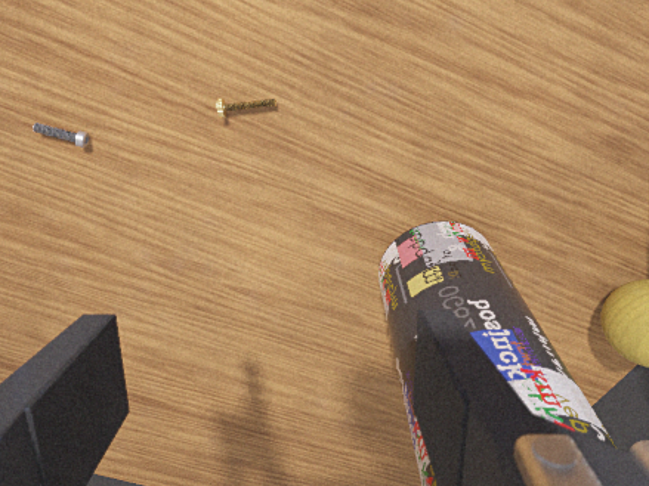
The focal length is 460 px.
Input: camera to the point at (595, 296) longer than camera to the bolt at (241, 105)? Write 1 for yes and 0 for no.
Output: 1
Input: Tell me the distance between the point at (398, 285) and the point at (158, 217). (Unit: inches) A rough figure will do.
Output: My estimate is 4 inches.
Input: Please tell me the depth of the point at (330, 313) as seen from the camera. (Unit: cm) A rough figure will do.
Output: Somewhere near 23 centimeters.
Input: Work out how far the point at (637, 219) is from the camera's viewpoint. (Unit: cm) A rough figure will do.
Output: I'd estimate 21 centimeters.
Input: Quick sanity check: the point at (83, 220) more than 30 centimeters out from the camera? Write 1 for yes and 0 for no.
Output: 0
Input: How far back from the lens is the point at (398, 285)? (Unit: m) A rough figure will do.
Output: Around 0.18 meters.
